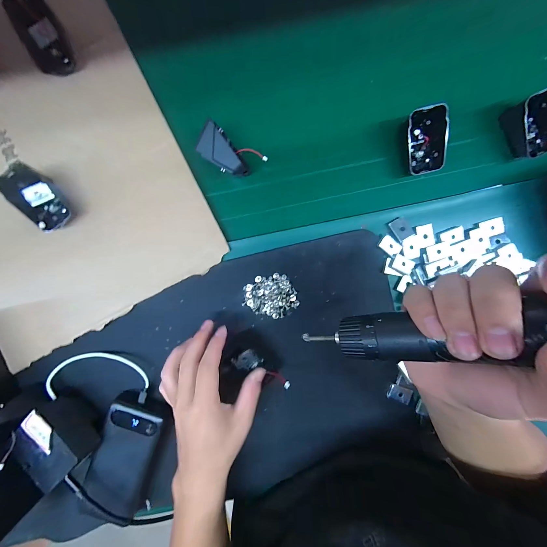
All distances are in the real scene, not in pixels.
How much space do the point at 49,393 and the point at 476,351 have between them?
17.16 inches

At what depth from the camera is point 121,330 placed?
1.023ft

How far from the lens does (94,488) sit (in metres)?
0.30

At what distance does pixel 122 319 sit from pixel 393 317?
1.032 ft

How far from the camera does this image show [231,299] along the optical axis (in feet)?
1.01

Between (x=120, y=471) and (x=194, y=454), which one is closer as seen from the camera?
(x=194, y=454)

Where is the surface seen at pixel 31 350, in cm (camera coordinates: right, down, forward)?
(-31.8, 10.1, 31.7)

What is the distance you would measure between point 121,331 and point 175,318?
0.07m

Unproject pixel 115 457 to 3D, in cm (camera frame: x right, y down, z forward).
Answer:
(-19.8, 23.0, 30.1)

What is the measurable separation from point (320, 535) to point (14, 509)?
1.127 feet

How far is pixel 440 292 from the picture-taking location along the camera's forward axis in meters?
0.15

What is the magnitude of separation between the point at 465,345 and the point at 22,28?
51.4 cm

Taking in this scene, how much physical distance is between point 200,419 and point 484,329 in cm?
23.8

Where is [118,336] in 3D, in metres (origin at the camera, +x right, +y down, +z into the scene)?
(-0.201, 0.081, 0.312)

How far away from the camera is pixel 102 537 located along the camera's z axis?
4.877 ft

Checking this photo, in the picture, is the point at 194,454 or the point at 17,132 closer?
the point at 194,454

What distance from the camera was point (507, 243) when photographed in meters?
0.30

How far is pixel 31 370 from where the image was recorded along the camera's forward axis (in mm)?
320

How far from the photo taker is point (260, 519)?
1.036 feet

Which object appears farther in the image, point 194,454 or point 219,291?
point 219,291

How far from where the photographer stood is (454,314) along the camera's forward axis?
0.440 ft
